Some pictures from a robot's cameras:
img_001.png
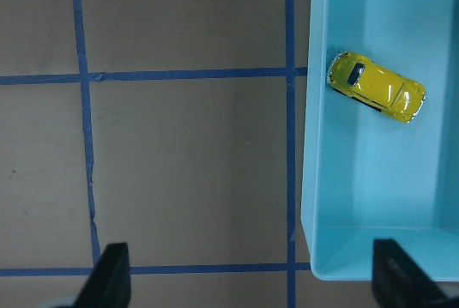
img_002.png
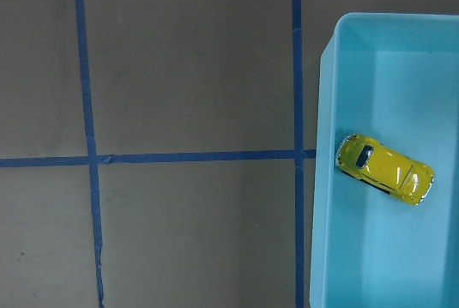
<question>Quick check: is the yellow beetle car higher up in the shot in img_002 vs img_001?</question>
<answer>no</answer>
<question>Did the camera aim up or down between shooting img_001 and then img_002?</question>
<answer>up</answer>
